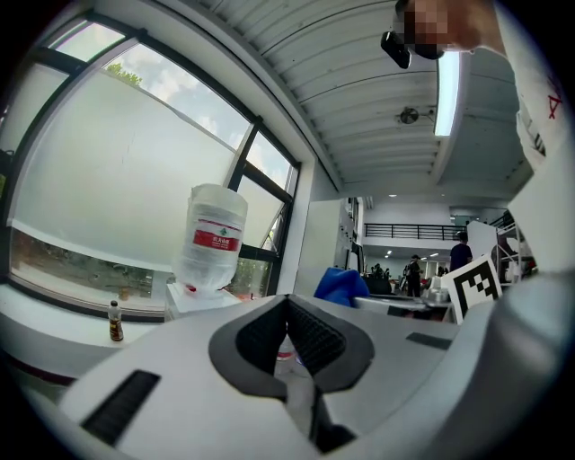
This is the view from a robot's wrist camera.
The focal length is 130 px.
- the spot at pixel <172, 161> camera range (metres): 0.791
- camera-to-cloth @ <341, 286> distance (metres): 0.174
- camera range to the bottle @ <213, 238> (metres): 0.477
